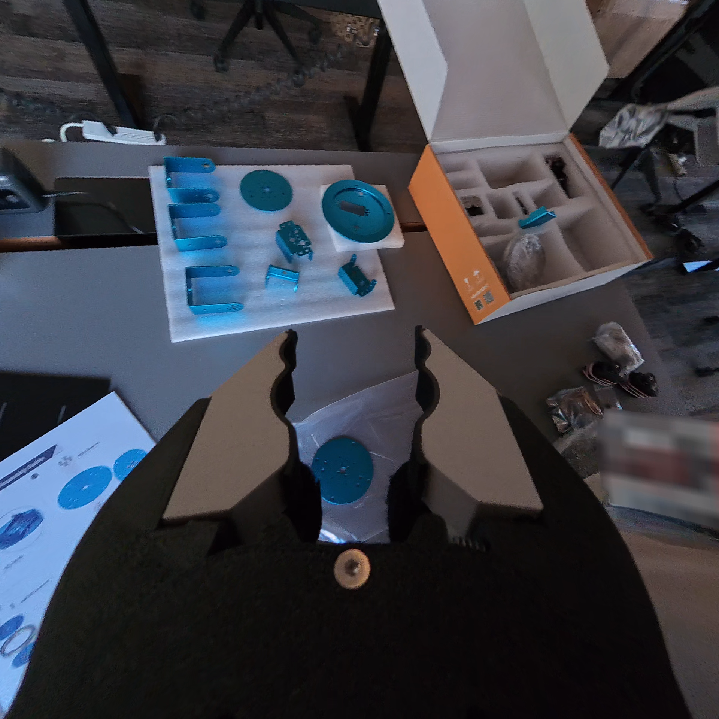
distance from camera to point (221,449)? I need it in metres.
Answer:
0.075
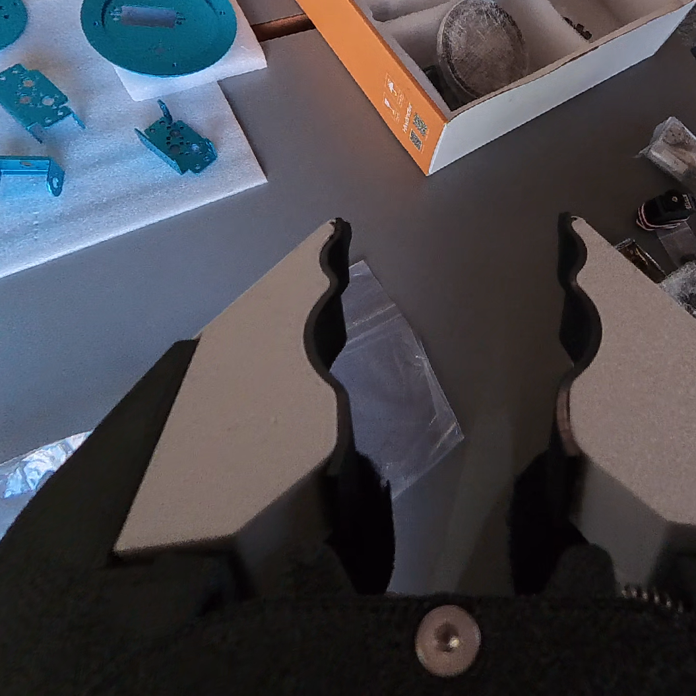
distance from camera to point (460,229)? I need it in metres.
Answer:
0.466
